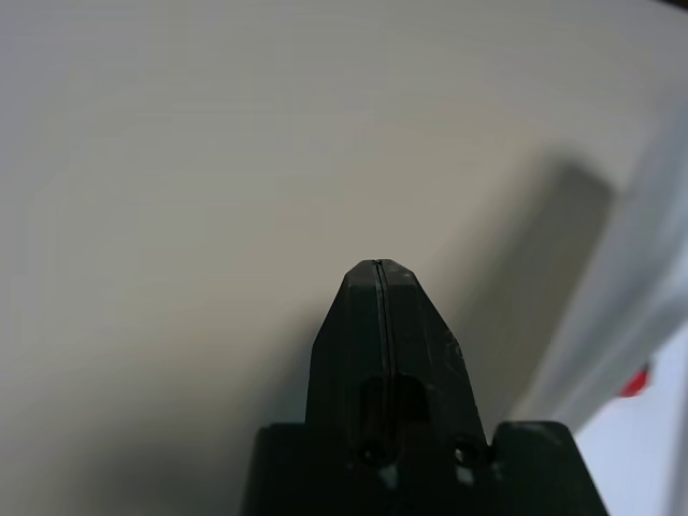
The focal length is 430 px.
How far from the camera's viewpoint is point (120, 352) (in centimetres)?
12.8

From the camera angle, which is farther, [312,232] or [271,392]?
[312,232]

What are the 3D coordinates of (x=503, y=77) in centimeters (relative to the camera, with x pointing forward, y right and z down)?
(30.7, 11.5, -13.2)

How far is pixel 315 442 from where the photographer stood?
6.2cm

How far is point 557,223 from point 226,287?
0.549 ft

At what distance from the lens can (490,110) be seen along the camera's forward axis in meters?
0.274

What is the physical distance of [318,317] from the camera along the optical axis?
15.0 cm

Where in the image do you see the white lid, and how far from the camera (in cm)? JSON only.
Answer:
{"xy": [629, 301], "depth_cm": 18.4}

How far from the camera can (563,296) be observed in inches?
7.22

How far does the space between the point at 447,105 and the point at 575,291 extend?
14.0cm

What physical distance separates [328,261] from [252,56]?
155 mm

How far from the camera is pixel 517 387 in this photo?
15.3 cm

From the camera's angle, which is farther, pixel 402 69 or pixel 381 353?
pixel 402 69

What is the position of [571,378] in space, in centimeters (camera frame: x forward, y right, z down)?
(15.3, 8.2, 4.3)

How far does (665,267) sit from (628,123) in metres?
0.149

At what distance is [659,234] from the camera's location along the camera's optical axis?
8.72 inches

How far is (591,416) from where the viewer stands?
0.144m
